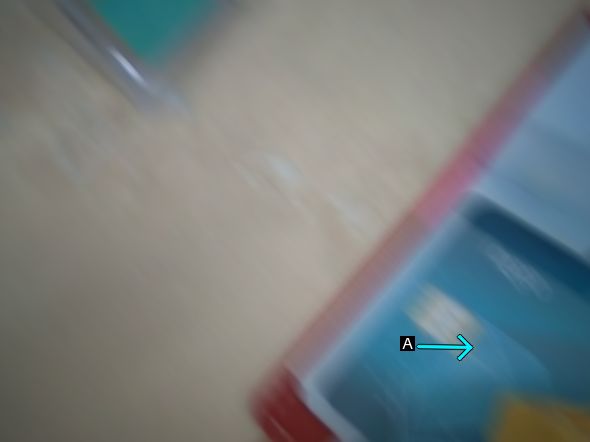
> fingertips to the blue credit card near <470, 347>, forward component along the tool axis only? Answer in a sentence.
The along-axis distance from the fingertips to the blue credit card near <470, 347> works out to 13 mm.
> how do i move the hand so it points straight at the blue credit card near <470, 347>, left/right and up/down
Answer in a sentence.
For the TCP to aim directly at the blue credit card near <470, 347>, the required in-plane correction is 48 mm to the right and 7 mm up.
